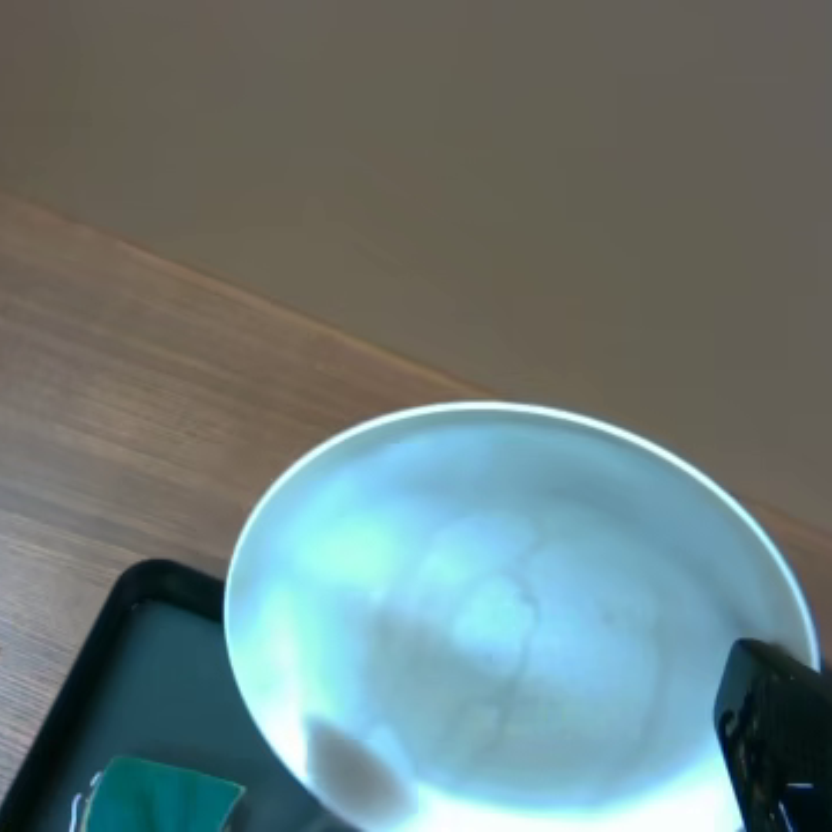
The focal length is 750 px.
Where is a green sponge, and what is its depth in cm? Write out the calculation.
Position in the image: (151, 798)
Edge pixels: (91, 795), (241, 795)
Span in the image = 241 - 91 = 150 px
Real span ≈ 7.0 cm
Depth = focal length × real span / span in the image = 750 × 7.0 / 150 = 35.0 cm
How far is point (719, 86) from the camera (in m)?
0.426
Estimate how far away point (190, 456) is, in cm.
51.6
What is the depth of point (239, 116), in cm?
52.3
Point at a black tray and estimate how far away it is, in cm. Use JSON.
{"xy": [146, 703], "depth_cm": 40.6}
